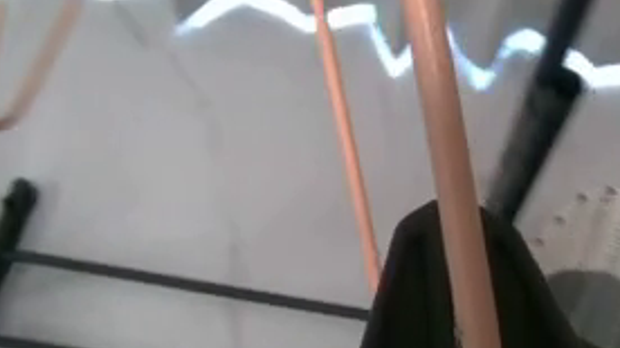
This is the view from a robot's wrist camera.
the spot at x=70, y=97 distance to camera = 139 centimeters
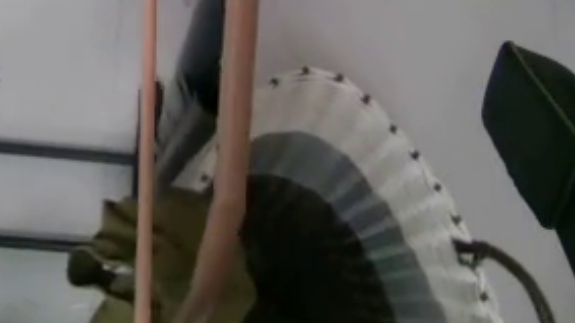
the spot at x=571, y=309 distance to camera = 122 centimeters
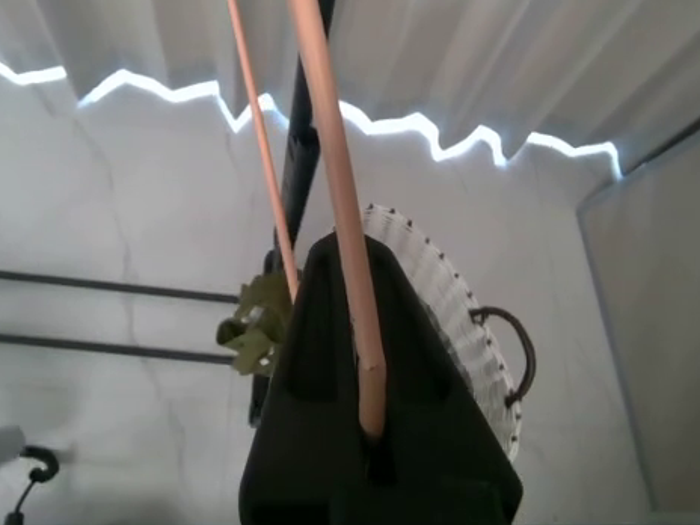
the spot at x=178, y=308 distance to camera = 109 centimeters
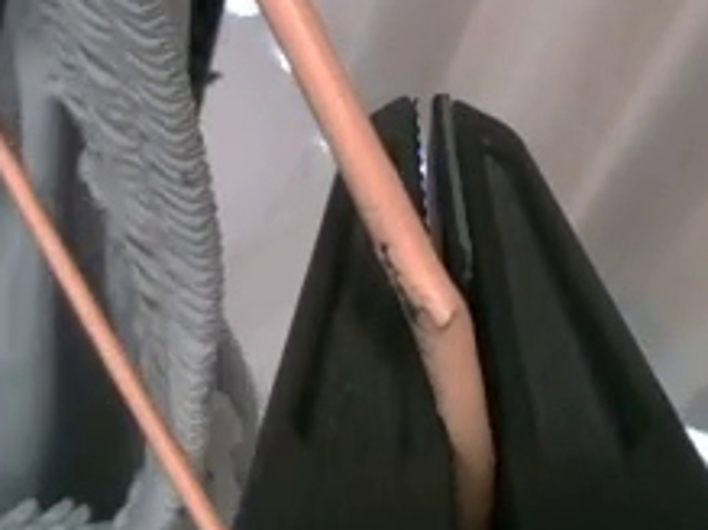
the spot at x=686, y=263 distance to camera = 133 centimeters
